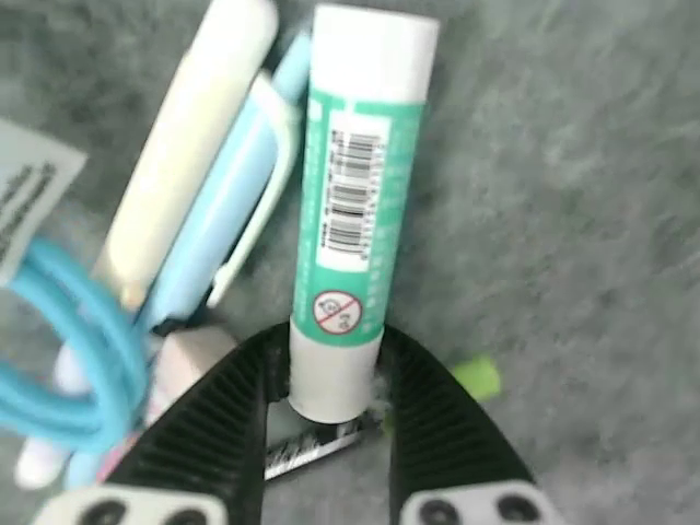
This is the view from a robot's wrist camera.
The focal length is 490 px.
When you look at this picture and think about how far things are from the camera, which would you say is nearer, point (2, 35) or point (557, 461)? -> point (2, 35)
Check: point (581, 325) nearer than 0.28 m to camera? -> Yes.
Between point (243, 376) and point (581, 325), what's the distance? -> Roughly 0.079 m in a straight line.
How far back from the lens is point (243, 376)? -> It's about 0.105 m away.
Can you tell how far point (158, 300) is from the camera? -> It's about 0.113 m away.
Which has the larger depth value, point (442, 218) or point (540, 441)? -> Point (540, 441).
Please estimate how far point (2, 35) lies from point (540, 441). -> My estimate is 0.155 m.
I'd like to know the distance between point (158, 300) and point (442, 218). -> Around 0.067 m.
